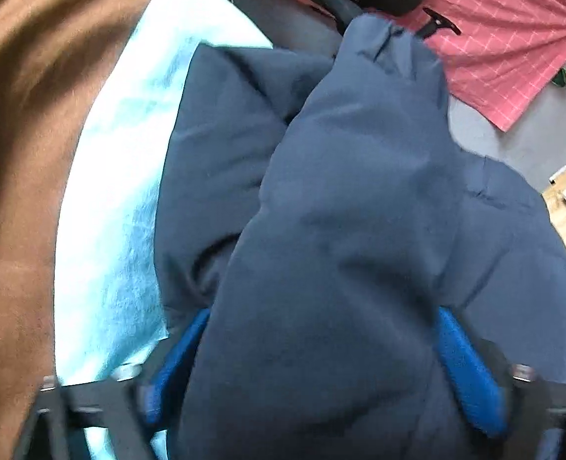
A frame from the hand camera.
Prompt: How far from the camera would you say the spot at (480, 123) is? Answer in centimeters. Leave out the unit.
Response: 159.6

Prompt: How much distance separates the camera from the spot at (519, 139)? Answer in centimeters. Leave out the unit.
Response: 159.8

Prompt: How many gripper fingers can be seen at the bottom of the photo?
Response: There are two gripper fingers at the bottom of the photo.

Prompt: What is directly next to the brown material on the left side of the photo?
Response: A light blue and white cloth is directly next to the brown material.

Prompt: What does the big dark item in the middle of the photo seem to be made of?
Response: It seems to be made of fabric.

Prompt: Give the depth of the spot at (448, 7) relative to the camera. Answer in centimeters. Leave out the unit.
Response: 104.9

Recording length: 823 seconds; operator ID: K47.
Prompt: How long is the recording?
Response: The recording is 823 seconds long.

